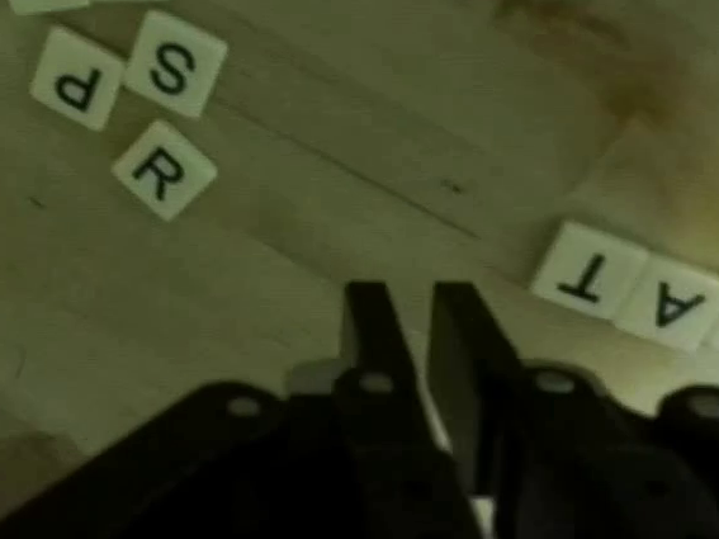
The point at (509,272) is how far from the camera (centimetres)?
21.4 cm
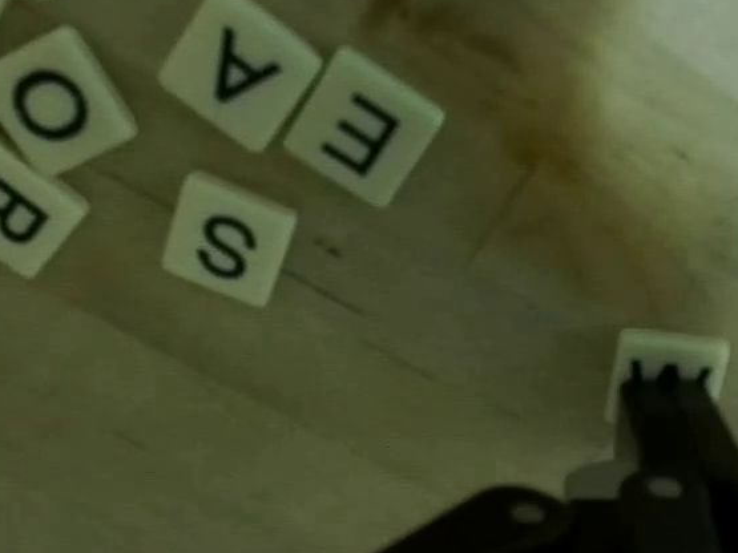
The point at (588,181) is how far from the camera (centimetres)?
15.3 cm
